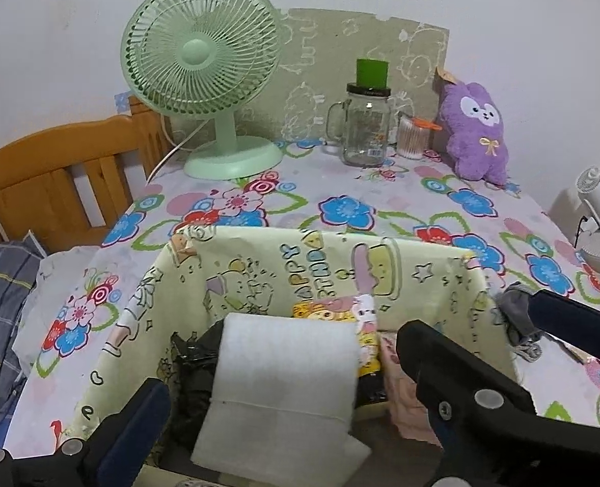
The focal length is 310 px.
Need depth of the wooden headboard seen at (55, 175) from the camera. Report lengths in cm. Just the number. 59.8
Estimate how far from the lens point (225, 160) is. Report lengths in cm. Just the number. 49.4
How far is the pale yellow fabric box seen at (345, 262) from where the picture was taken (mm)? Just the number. 193
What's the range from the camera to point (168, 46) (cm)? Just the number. 31.3
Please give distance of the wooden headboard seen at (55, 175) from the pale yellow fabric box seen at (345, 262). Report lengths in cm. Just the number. 78.2
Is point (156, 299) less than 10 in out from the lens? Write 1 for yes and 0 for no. 1
